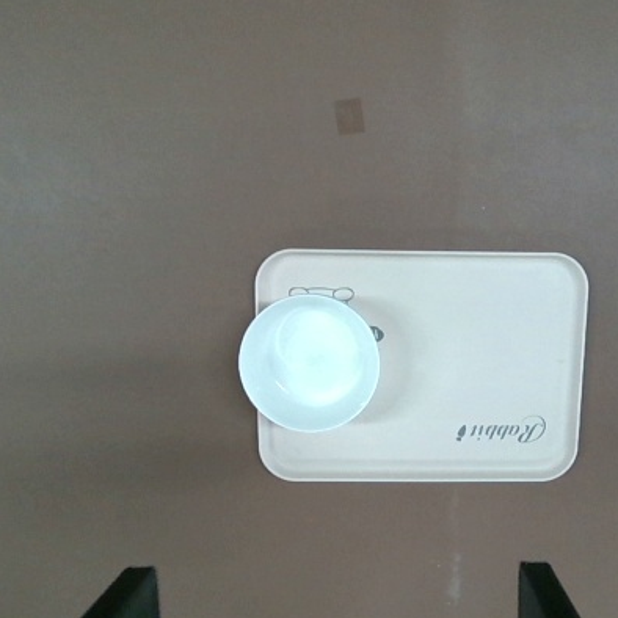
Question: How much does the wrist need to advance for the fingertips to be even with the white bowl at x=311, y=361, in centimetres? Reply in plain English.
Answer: The forward distance from the fingertips along the gripper's axis to the white bowl at x=311, y=361 is 39.0 centimetres.

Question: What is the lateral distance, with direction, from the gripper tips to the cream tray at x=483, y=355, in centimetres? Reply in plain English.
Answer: Compared with the fingertips, the cream tray at x=483, y=355 sits off to the side by 10.8 centimetres right.

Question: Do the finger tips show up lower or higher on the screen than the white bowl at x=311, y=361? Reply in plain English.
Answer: In the picture, the finger tips appear lower than the white bowl at x=311, y=361.

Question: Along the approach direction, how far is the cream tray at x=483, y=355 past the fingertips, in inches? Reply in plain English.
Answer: In the pointing direction, the distance still to close between the jaws and the cream tray at x=483, y=355 is 16.3 inches.

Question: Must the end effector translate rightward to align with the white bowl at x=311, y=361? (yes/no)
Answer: No

